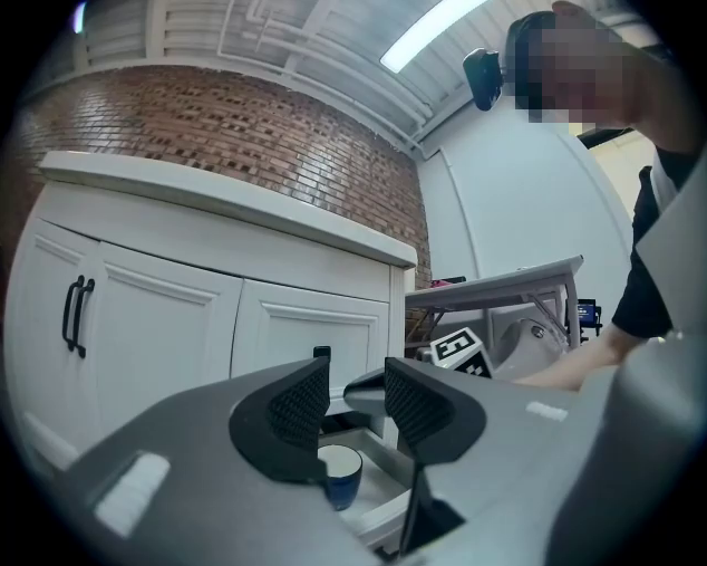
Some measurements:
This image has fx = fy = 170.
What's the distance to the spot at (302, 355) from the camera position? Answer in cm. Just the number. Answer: 26.1
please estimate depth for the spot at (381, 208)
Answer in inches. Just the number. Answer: 45.6
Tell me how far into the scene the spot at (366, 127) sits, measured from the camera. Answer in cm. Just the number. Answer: 132.3
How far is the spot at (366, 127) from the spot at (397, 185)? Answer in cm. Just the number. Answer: 73.9
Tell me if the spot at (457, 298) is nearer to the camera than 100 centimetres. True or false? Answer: True.
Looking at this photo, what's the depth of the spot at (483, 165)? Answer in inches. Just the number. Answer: 41.1
